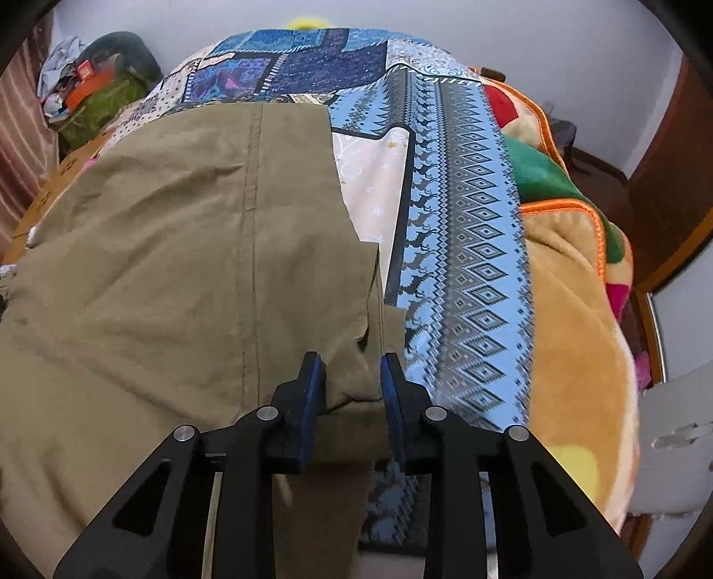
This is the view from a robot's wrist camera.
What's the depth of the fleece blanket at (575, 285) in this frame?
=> Roughly 0.15 m
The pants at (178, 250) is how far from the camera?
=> Roughly 0.14 m
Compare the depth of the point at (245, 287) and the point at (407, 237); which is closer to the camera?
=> The point at (245, 287)
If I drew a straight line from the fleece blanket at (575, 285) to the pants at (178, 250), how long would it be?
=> Roughly 0.27 m
